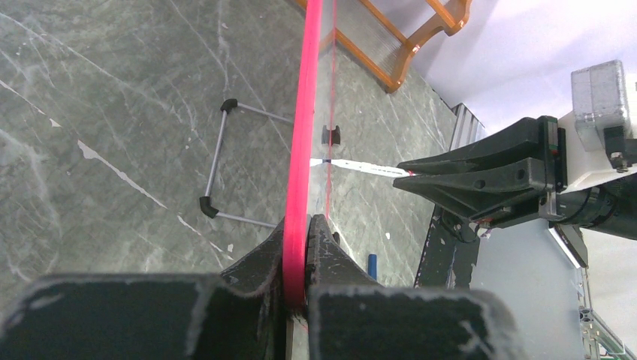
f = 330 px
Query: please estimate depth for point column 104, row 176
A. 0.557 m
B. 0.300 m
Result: B
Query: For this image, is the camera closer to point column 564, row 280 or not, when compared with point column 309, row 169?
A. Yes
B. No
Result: B
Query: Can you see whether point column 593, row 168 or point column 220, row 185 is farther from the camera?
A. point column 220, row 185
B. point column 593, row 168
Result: A
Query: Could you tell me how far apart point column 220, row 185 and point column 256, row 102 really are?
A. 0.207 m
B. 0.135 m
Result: B
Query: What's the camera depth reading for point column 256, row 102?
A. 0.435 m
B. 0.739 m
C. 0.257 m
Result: A
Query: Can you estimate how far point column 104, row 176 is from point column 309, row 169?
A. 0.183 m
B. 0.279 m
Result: B
